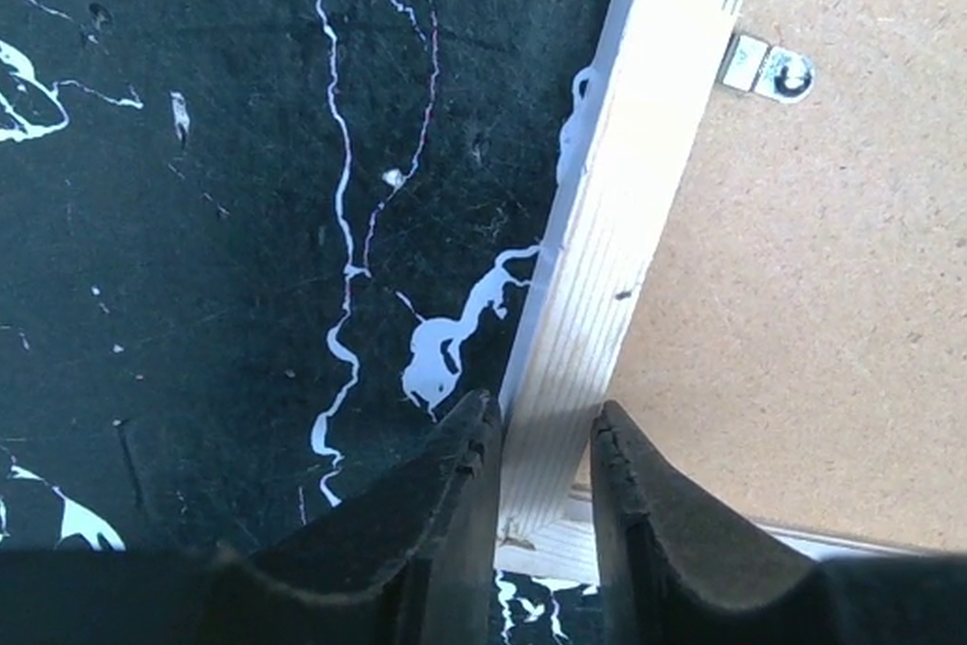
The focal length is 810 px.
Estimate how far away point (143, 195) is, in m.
0.143
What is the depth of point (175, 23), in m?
0.131
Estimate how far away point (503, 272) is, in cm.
15.4
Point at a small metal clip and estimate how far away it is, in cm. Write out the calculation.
Pixel: (767, 72)
Edges: (726, 57), (812, 85)
Apparent size = √((812 − 726)² + (85 − 57)²) = 90 px
Physical size ≈ 1.6 cm
Depth = focal length × physical size / apparent size = 810 × 1.6 / 90 = 14.4 cm
